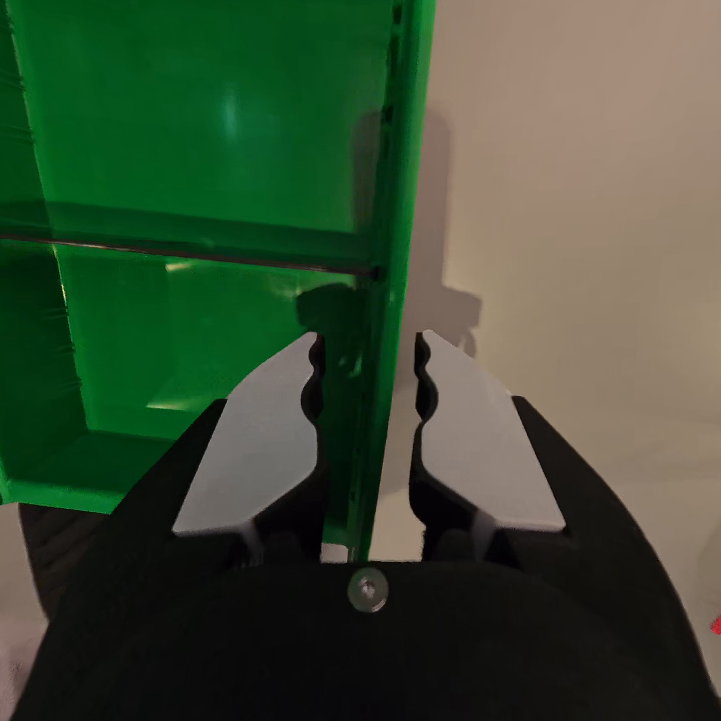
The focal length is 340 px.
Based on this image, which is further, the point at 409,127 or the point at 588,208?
the point at 588,208

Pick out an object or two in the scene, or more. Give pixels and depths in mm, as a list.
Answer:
- green bin (199, 130): 173 mm
- divider (169, 251): 152 mm

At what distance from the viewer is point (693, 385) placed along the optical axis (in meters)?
0.189

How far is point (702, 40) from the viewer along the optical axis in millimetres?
141

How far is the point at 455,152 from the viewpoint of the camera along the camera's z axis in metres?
0.166

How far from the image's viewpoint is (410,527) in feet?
0.792

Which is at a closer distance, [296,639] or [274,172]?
[296,639]

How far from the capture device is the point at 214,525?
6.5 centimetres

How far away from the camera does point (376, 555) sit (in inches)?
9.91

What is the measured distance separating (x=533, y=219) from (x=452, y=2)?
0.103m

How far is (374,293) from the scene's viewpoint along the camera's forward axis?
0.143 metres

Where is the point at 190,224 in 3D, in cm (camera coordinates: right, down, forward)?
(-9.3, -7.5, 18.8)

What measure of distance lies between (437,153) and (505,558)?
0.581ft

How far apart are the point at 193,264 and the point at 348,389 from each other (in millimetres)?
115

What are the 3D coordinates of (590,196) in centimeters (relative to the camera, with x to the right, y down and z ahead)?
(11.7, -8.4, 16.5)

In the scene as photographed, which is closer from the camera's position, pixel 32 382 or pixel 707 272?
pixel 707 272

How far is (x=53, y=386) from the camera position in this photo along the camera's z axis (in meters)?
0.211

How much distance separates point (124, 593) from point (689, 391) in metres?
0.269
